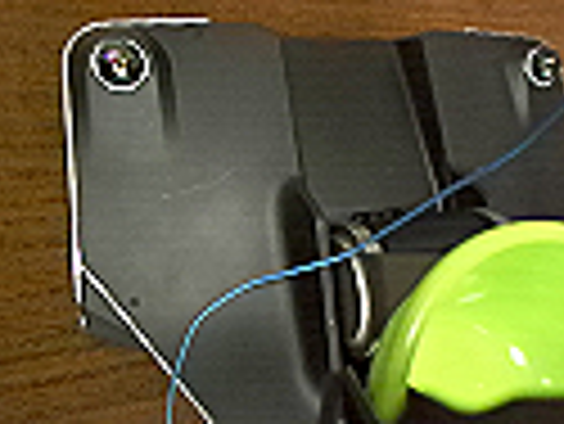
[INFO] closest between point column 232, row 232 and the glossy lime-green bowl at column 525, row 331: the glossy lime-green bowl at column 525, row 331
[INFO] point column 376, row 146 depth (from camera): 520mm
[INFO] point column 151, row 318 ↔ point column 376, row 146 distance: 333mm
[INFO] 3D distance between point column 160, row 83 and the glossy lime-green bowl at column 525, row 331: 397mm
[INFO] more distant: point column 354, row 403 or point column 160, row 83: point column 160, row 83
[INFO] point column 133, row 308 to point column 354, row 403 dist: 317mm
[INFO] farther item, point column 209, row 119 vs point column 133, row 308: point column 209, row 119
